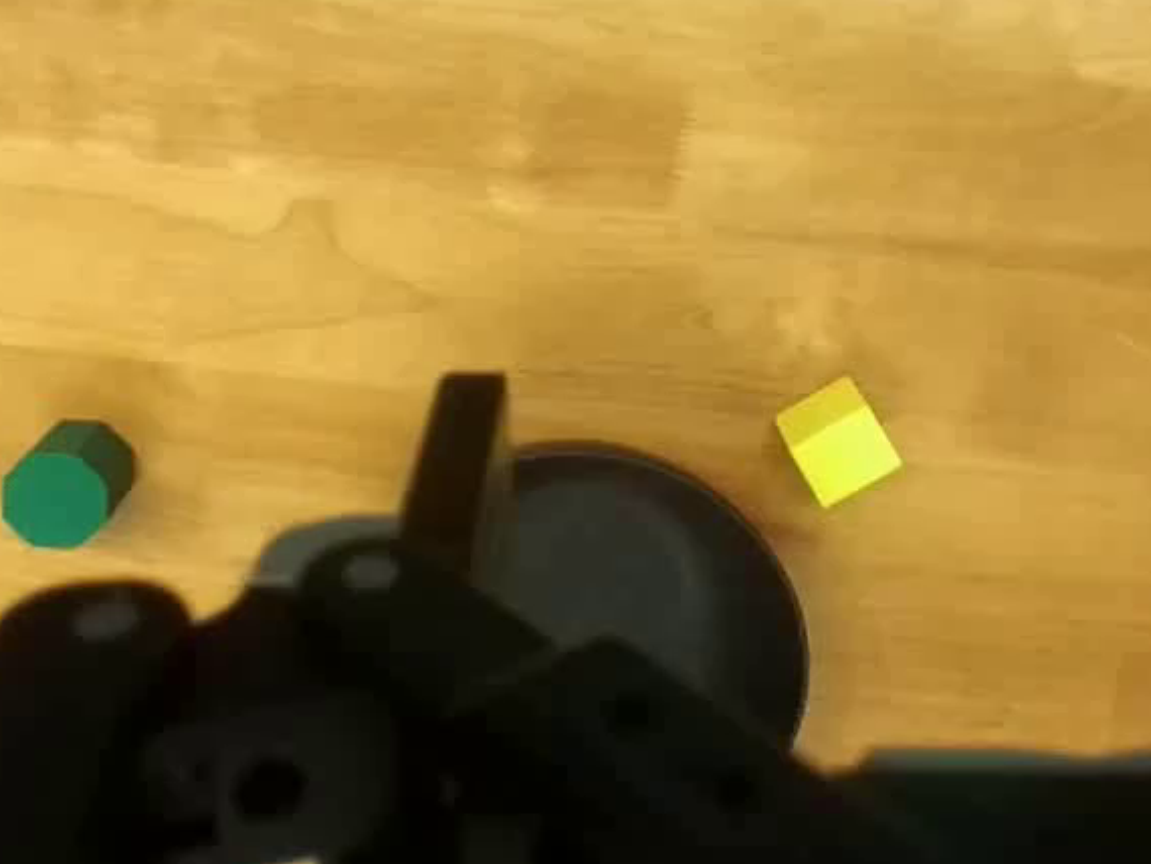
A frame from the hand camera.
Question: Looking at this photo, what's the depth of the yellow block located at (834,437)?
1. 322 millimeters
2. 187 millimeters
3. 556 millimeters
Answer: 3

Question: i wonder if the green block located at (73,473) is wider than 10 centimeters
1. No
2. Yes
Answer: 1

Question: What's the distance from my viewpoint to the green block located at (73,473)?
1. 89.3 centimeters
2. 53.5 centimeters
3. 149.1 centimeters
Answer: 2

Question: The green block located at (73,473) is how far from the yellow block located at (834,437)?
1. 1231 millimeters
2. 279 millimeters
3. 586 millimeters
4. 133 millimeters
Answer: 2

